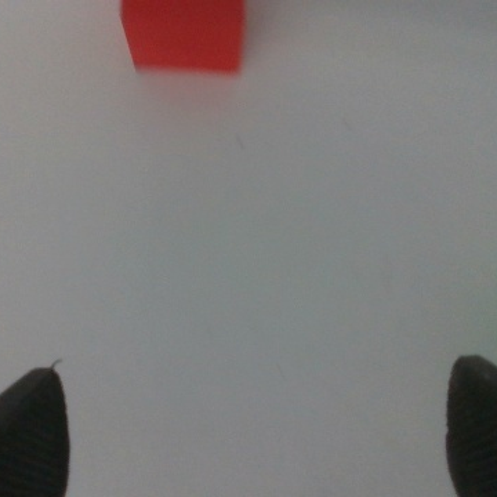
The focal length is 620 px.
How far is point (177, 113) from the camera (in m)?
0.30
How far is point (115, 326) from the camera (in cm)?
29.3
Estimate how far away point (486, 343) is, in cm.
29.9
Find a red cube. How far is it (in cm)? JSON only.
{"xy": [182, 32], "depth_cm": 27.2}
